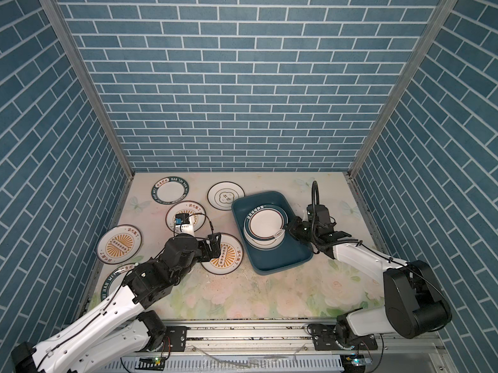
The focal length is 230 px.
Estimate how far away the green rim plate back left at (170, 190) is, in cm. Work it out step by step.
Edges: (157, 202), (182, 177)
True size ~ 18.1 cm
Apparent size = sqrt((182 - 157)**2 + (202 - 177)**2) = 35 px
Distance = focal length * true size / apparent size = 230 * 18.1 / 35 = 118.9 cm
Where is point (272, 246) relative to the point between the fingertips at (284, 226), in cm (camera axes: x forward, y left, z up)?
2.0, 4.4, -8.6
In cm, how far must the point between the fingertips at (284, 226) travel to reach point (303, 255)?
14.3
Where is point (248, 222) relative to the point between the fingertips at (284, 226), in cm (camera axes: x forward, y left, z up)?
7.7, 13.8, 0.6
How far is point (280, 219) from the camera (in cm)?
96.2
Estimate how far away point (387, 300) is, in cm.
46.9
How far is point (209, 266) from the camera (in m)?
0.908
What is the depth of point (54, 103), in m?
0.755
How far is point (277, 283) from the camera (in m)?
0.873
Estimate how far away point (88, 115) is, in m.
0.943
